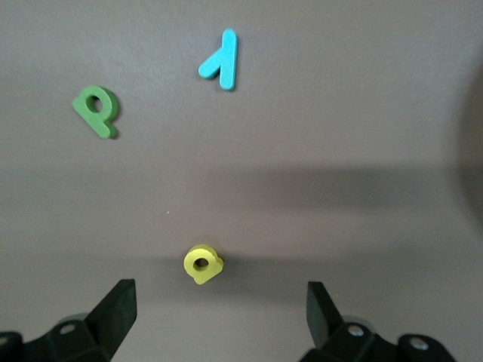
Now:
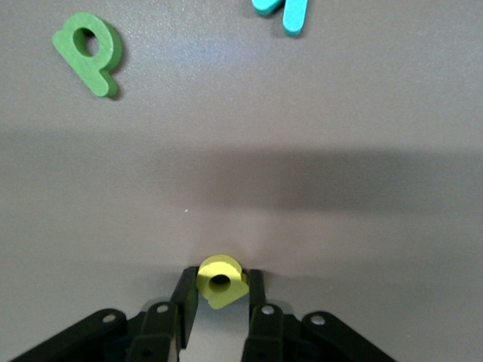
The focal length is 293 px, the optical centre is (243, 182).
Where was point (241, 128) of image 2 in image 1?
[200, 153]
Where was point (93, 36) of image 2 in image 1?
[98, 99]
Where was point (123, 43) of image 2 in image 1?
[118, 102]
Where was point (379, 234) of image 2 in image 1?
[305, 220]
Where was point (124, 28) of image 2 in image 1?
[118, 92]
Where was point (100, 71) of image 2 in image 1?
[104, 121]
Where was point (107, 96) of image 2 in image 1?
[109, 137]
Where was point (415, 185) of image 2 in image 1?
[324, 183]
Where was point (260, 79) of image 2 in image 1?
[210, 119]
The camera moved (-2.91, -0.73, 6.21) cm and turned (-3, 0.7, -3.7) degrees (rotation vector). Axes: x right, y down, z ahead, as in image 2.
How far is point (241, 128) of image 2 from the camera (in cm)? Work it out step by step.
In image 1: (200, 153)
Lens distortion: small
Without the rotation = (200, 153) rotated by (3, -0.7, 3.7) degrees = (199, 134)
Shift in x = 199 − 241 = -42 px
Pixels from centre = 199 − 243 = -44 px
Depth = (focal length × move right − pixels from centre × move ahead) / shift = (293 × (-2.91) − (-44) × 6.21) / (-42) = (-852.63 − (-273.24)) / (-42) = -579.39 / (-42) = 13.8 cm
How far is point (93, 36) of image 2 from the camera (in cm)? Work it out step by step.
In image 1: (98, 99)
Lens distortion: small
Without the rotation = (98, 99) rotated by (3, -0.7, 3.7) degrees = (97, 72)
Shift in y = 72 − 36 = 36 px
Pixels from centre = 72 − 182 = -110 px
Depth = (focal length × move down − pixels from centre × move ahead) / shift = (293 × (-0.73) − (-110) × 6.21) / 36 = (-213.89 − (-683.1)) / 36 = 469.21 / 36 = 13.0 cm
